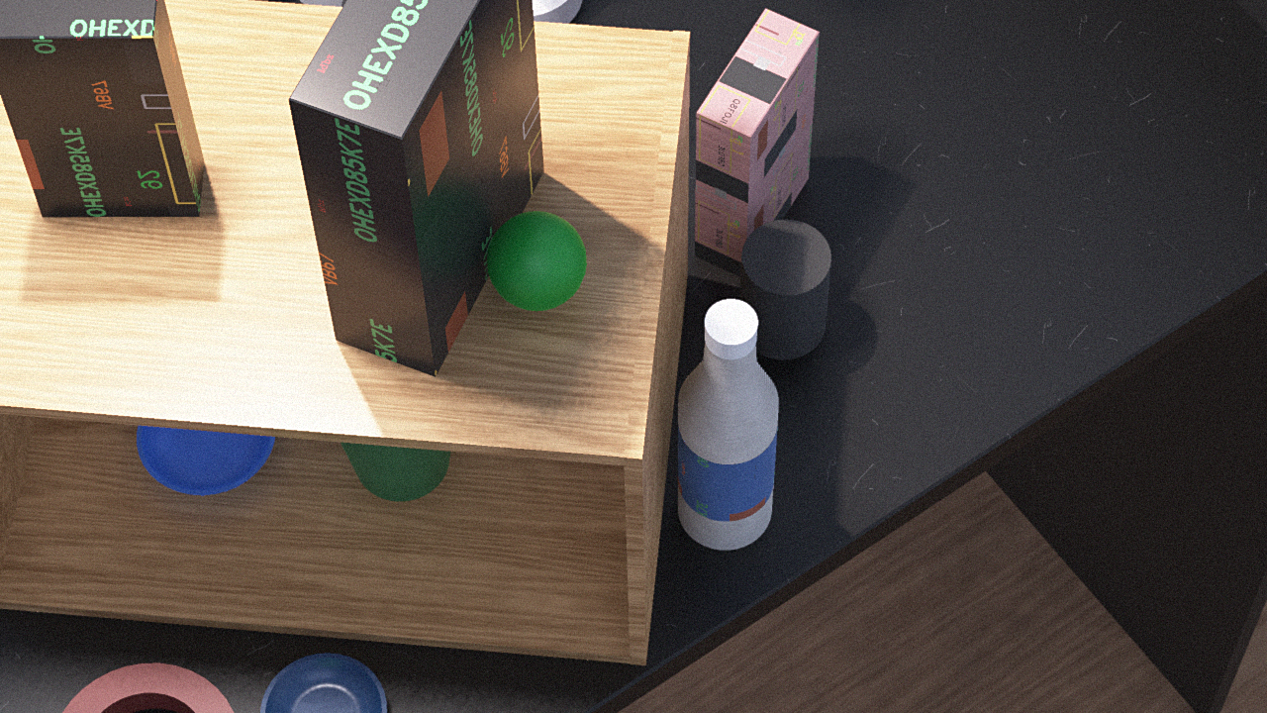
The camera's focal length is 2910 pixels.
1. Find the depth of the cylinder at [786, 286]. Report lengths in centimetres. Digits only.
184
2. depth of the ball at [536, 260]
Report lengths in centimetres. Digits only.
157
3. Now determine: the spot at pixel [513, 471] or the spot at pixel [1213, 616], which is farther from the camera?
spot at pixel [1213, 616]
